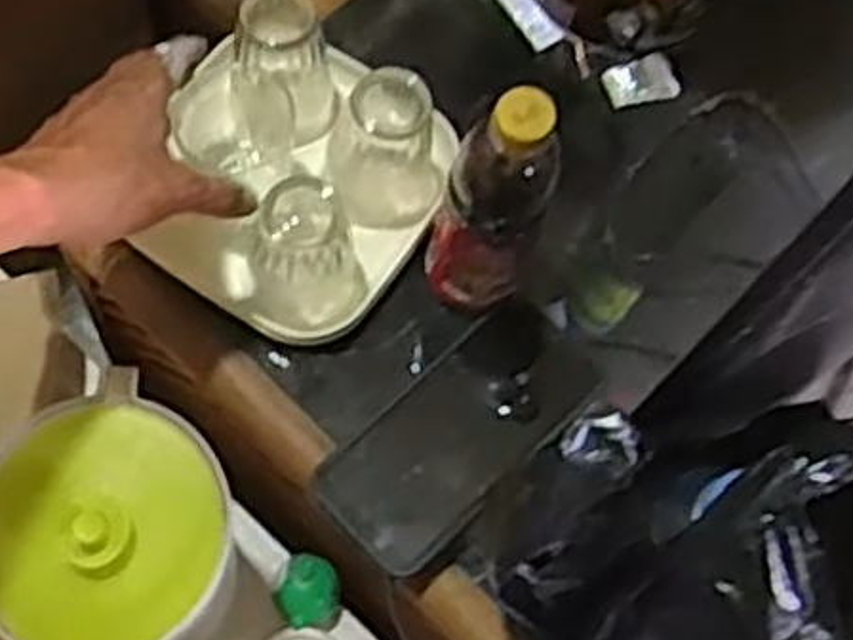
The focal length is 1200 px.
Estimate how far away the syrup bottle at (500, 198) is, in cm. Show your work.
Opposite edges: (541, 87), (454, 306)
Actual size ≈ 12.7 cm
Size in pixels = √((541 − 454)² + (306 − 87)²) = 236 px
Distance from the camera = focal length × actual size / size in pixels = 1200 × 12.7 / 236 = 64.6 cm
